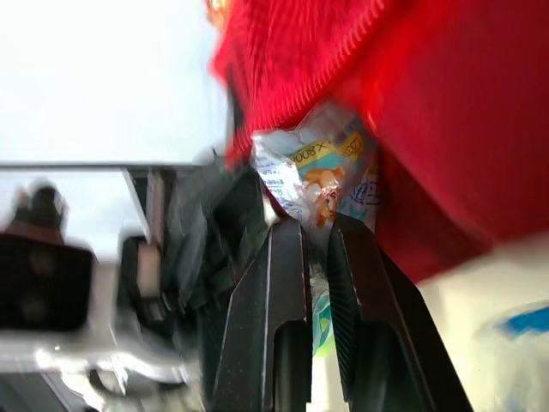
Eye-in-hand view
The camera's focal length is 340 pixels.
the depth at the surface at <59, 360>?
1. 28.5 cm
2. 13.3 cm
2. 13.3 cm
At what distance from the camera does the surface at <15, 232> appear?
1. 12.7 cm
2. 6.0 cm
1. 12.7 cm
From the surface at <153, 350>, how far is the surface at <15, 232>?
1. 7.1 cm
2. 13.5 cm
1. 7.1 cm
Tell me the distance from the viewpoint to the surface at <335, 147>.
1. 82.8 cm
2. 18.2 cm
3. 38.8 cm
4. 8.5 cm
4. 8.5 cm
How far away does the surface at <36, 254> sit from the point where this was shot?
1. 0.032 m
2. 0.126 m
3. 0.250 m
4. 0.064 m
2. 0.126 m
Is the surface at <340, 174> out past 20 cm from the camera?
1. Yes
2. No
2. No
